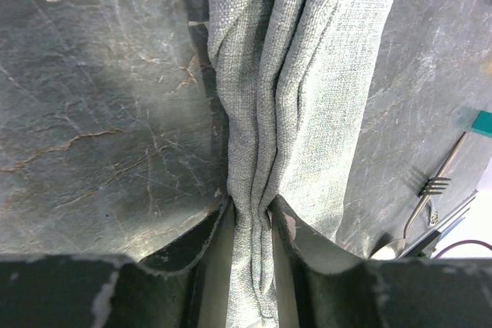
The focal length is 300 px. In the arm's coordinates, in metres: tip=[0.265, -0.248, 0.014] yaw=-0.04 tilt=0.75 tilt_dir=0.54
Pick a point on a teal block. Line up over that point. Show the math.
Teal block: at (488, 123)
Going straight down, the gripper lands at: (250, 201)
Gap right in the picture: about 0.384 m
Gap up in the picture: about -0.047 m (measured parallel to the ground, though from here the point appears above the landing spot)
Picture right, in the arm's axes = (cos(yaw), sin(yaw)) = (cos(-0.04), sin(-0.04)) = (0.999, -0.040)
Picture up, in the arm's axes = (-sin(yaw), cos(yaw)) = (0.040, 0.999)
Move = gap right * picture right + gap up * picture up = 0.384 * (0.999, -0.040) + (-0.047) * (0.040, 0.999) = (0.382, -0.062) m
Target = tip + move = (0.265, -0.248) + (0.382, -0.062) = (0.647, -0.310) m
Length of the move = sqrt(0.382^2 + (-0.062)^2) = 0.387 m
Lined up already (within 0.02 m)? 0.387 >= 0.02, so no
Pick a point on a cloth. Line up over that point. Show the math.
Cloth: at (293, 48)
Going straight down, the gripper lands at: (250, 201)
Gap right in the picture: about 0.009 m
Gap up in the picture: about 0.073 m
Picture right, in the arm's axes = (cos(yaw), sin(yaw)) = (cos(-0.04), sin(-0.04)) = (0.999, -0.040)
Picture up, in the arm's axes = (-sin(yaw), cos(yaw)) = (0.040, 0.999)
Move = gap right * picture right + gap up * picture up = 0.009 * (0.999, -0.040) + 0.073 * (0.040, 0.999) = (0.012, 0.073) m
Target = tip + move = (0.265, -0.248) + (0.012, 0.073) = (0.277, -0.175) m
Length of the move = sqrt(0.012^2 + 0.073^2) = 0.074 m
Lined up already (within 0.02 m)? 0.074 >= 0.02, so no
